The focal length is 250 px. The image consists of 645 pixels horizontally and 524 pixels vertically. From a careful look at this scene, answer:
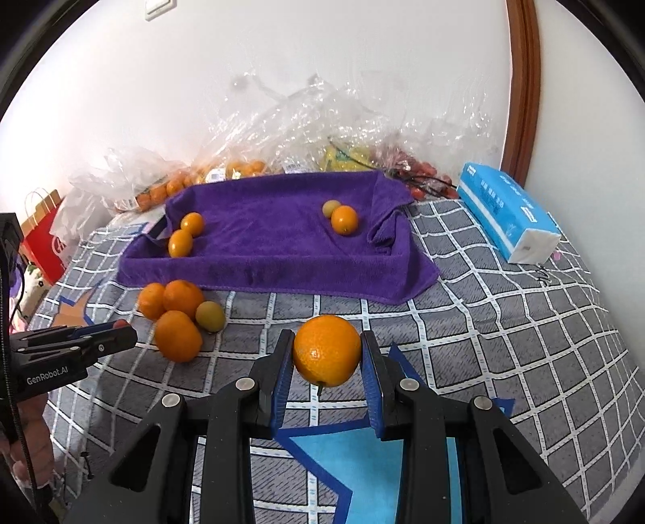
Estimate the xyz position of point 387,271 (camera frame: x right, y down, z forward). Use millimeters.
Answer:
(51, -3, 207)

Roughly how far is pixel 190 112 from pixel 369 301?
0.545m

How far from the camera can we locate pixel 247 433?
60mm

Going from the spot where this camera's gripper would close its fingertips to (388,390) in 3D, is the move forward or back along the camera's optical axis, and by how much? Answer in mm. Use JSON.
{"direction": "back", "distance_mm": 56}

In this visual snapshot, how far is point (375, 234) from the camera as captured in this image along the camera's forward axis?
25.8 cm

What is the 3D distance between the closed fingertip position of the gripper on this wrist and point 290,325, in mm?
78

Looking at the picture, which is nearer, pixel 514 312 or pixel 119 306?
pixel 514 312

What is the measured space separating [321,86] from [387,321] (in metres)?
0.444

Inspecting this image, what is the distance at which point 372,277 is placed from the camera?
0.692 feet

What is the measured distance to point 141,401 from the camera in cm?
14.2

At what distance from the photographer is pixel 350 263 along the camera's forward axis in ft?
0.687

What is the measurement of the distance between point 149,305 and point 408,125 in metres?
0.509

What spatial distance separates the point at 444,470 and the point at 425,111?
557 millimetres

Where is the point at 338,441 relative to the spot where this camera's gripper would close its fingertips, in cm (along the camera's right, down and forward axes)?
(0.6, 6.8, 0.1)

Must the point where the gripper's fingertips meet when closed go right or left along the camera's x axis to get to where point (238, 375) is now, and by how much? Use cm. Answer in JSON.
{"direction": "left", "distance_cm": 7.0}

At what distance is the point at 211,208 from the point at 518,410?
463 millimetres

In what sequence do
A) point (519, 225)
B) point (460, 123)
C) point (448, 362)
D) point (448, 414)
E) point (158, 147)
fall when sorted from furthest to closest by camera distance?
1. point (158, 147)
2. point (460, 123)
3. point (519, 225)
4. point (448, 362)
5. point (448, 414)

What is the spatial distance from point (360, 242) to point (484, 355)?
0.176 meters

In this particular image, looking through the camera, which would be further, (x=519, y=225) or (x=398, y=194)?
(x=398, y=194)

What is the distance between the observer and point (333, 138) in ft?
1.228

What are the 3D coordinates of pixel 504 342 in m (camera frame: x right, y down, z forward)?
(0.149, 0.057, 0.166)

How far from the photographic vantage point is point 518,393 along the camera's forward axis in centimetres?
13.2

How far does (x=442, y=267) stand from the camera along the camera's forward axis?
24.7cm

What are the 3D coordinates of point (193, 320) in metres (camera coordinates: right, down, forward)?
(-0.123, 0.042, 0.204)

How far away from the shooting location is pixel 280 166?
392 mm

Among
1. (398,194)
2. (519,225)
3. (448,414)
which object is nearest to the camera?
(448,414)

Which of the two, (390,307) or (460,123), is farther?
(460,123)
